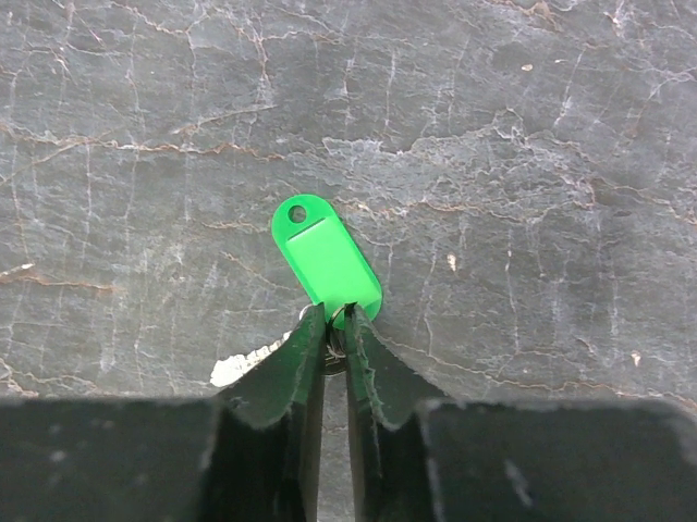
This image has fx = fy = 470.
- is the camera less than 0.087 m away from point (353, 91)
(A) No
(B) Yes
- A
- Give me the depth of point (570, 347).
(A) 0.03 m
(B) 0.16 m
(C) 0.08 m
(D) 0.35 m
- B
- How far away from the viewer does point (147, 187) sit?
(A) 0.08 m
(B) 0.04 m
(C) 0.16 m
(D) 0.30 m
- C
